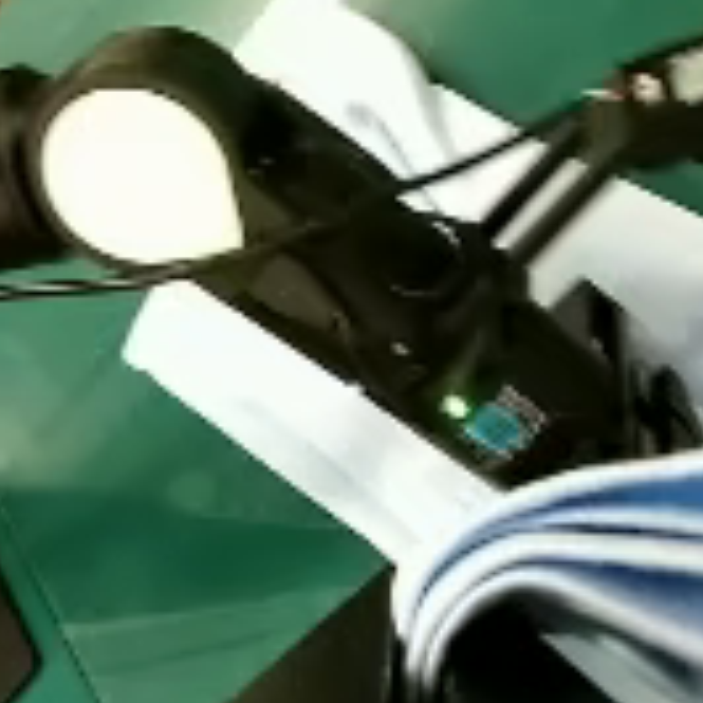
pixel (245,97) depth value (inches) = 13.0
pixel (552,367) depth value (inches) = 13.6
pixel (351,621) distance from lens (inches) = 5.7
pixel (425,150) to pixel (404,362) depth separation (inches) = 7.3
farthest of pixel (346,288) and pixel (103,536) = pixel (103,536)
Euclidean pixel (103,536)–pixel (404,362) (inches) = 12.3
